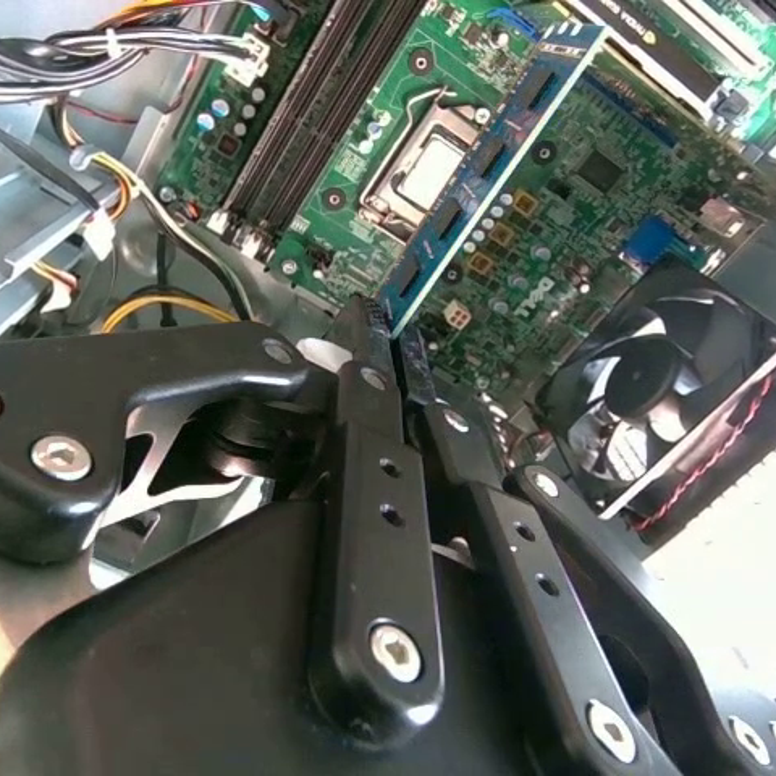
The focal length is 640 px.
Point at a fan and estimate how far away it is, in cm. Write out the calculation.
Pixel: (671, 356)
Opposite edges: (571, 454), (728, 297)
Apparent size = √((728 − 571)² + (454 − 297)²) = 222 px
Real size ≈ 8.9 cm
Distance = focal length × real size / apparent size = 640 × 8.9 / 222 = 25.7 cm
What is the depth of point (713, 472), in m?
0.224
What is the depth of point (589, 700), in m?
0.069
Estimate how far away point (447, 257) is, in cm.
15.4
